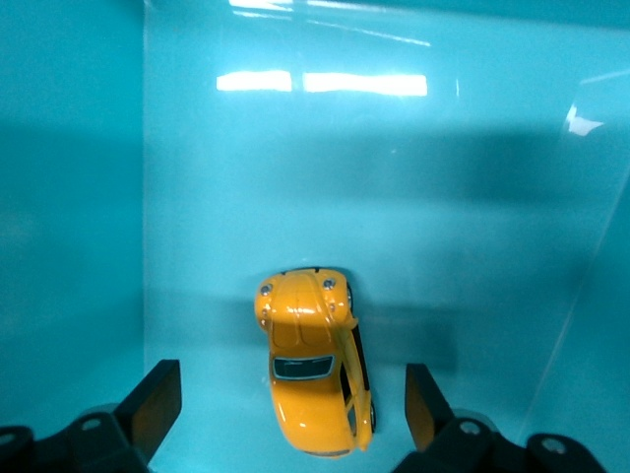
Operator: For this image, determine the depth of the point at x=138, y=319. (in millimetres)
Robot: 213 mm.
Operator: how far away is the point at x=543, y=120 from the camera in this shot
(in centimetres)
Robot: 15.6 cm.
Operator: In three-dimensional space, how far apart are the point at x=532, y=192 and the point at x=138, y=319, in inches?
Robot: 8.3 in.
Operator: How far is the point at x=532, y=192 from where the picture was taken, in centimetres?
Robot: 16.5 cm.
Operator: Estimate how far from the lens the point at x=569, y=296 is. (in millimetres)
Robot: 174 mm.
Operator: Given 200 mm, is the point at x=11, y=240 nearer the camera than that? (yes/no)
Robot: Yes.
